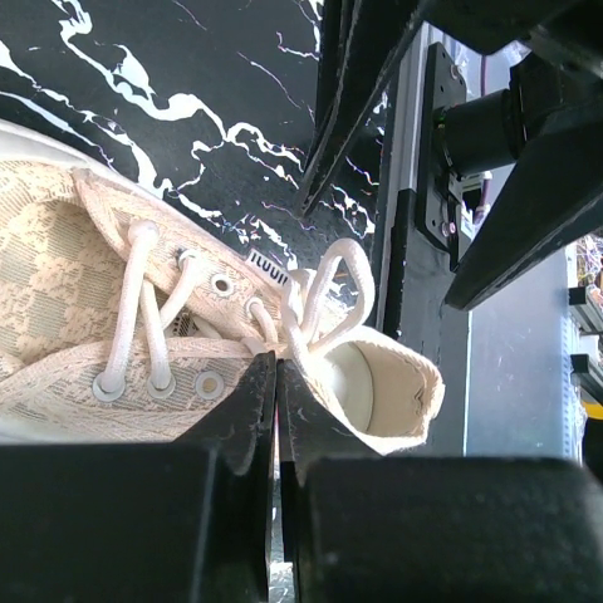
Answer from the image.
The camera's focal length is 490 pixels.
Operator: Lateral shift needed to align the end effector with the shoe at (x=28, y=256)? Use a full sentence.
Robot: The side offset from the fingertips to the shoe at (x=28, y=256) works out to 0.07 metres left.
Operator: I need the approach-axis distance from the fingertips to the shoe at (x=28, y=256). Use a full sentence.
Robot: Only counting the approach direction, the shoe at (x=28, y=256) is forward of the fingertip plane by 0.02 metres.
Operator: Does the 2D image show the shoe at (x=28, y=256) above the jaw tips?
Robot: Yes.
